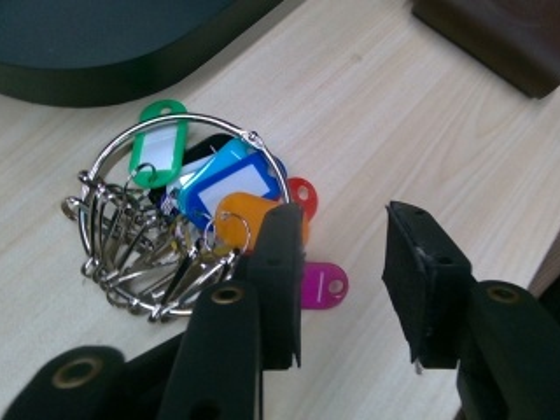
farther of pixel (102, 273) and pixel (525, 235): pixel (525, 235)
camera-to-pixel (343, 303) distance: 17 cm
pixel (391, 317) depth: 18 cm
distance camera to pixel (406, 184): 19 cm
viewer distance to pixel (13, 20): 18 cm
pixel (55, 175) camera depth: 17 cm
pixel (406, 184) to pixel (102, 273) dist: 15 cm
